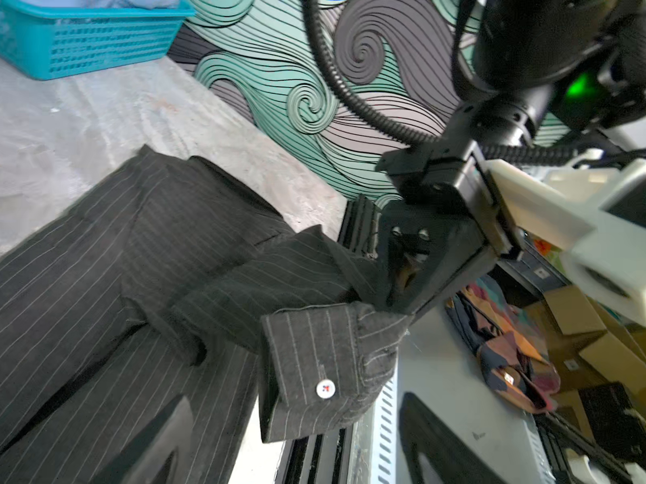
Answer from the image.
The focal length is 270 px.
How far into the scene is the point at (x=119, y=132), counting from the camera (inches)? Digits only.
15.0
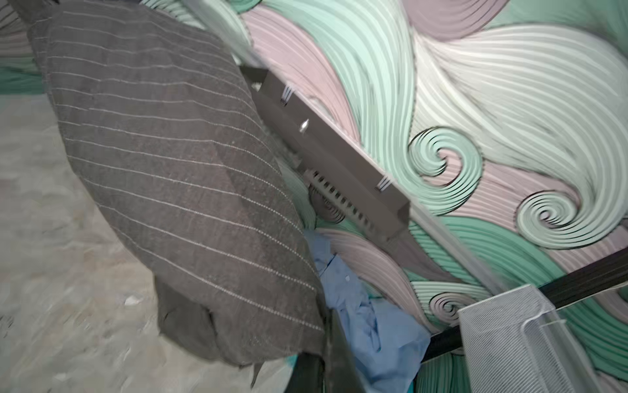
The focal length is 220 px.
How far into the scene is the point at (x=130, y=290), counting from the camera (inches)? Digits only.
16.6
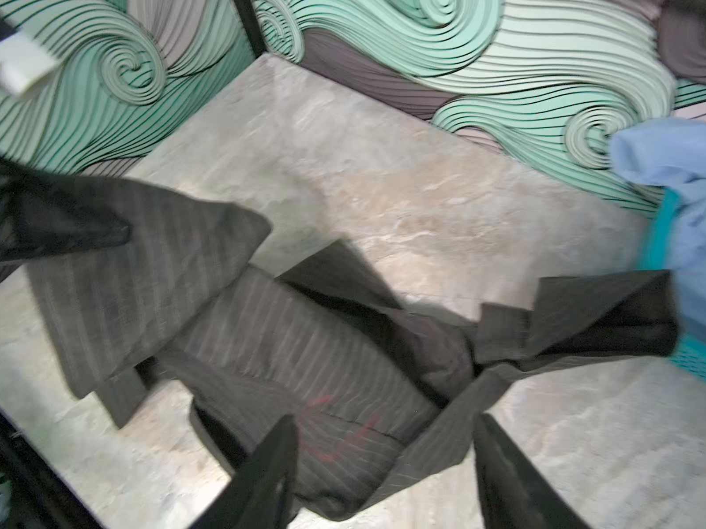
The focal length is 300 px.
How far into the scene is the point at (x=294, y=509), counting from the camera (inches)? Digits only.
13.3
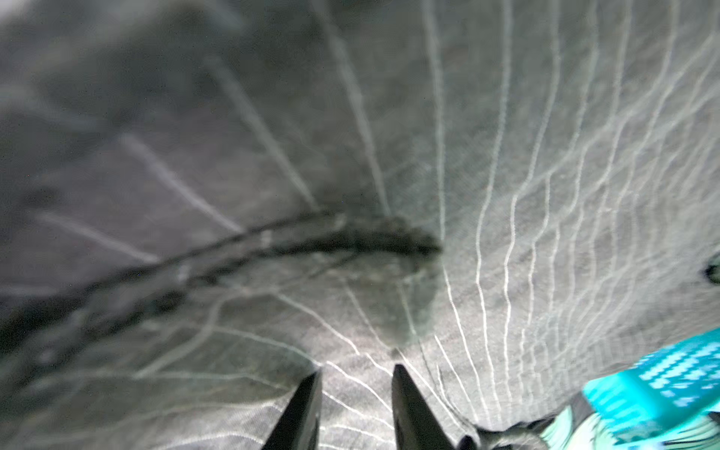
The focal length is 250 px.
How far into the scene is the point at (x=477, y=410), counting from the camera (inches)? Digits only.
8.4
